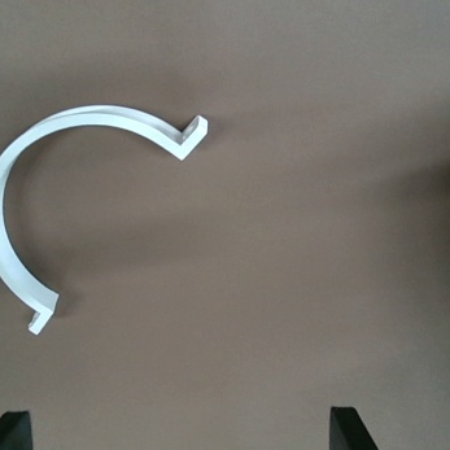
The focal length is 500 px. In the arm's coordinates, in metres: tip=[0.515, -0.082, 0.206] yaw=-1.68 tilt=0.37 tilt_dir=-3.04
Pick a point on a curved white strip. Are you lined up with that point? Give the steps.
Curved white strip: at (149, 126)
Where the gripper would land: (174, 187)
Gap right in the image ≈ -0.013 m
Gap up in the image ≈ 0.048 m
Image right, in the arm's axes = (cos(yaw), sin(yaw)) = (cos(-1.68), sin(-1.68)) = (-0.109, -0.994)
Image up, in the arm's axes = (-sin(yaw), cos(yaw)) = (0.994, -0.109)
Move = gap right × image right + gap up × image up = -0.013 × (-0.109, -0.994) + 0.048 × (0.994, -0.109) = (0.049, 0.008) m
Goal = tip + move = (0.515, -0.082) + (0.049, 0.008) = (0.564, -0.074) m
Length of the move = √(0.049² + 0.008²) = 0.050 m
Lined up (within 0.02 m)? 0.050 ≥ 0.02, so no
